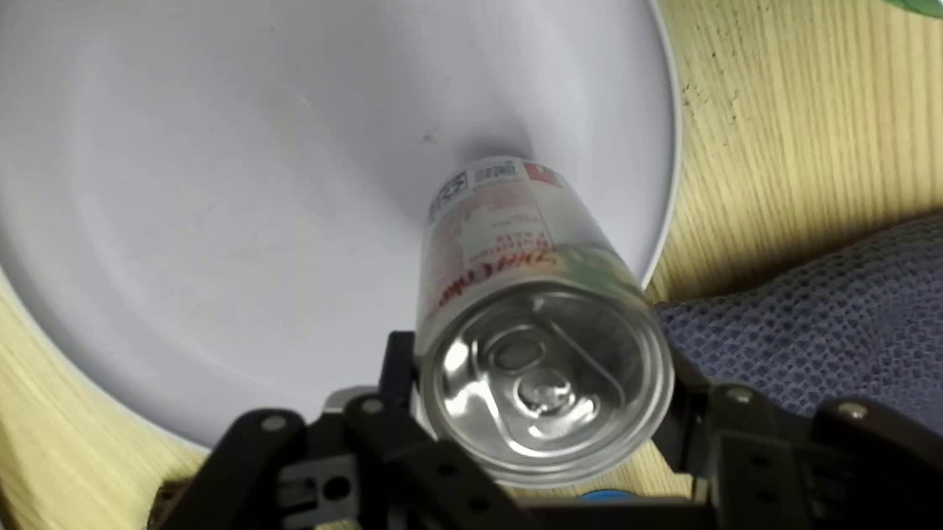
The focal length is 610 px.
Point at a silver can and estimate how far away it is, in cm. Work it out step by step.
Pixel: (540, 344)
Endpoints: (418, 320), (658, 325)
Size in pixels = sqrt((658 - 418)^2 + (325 - 320)^2) = 240 px
Physical size ≈ 5.4 cm
Depth = focal length * physical size / size in pixels = 610 * 5.4 / 240 = 13.7 cm
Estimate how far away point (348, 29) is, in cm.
21.9
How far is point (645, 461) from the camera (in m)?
0.32
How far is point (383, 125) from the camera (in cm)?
23.5
